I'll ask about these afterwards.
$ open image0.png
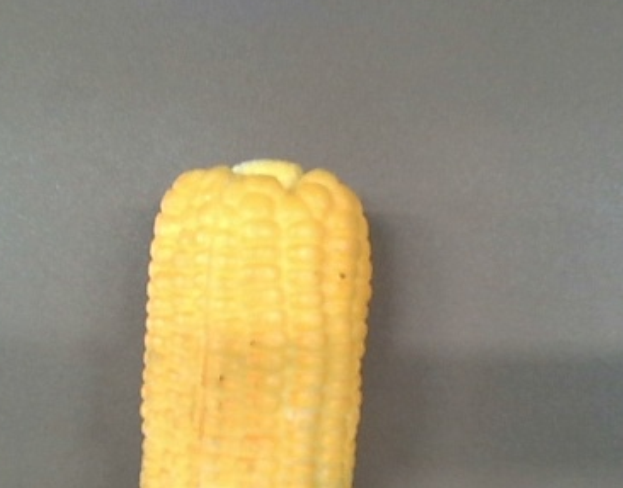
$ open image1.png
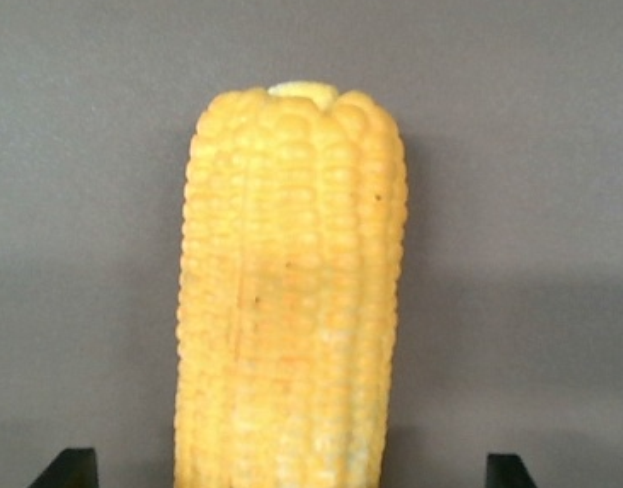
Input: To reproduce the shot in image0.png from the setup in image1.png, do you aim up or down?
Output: up
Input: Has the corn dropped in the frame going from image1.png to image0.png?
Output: yes
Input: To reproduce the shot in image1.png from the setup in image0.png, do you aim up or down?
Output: down
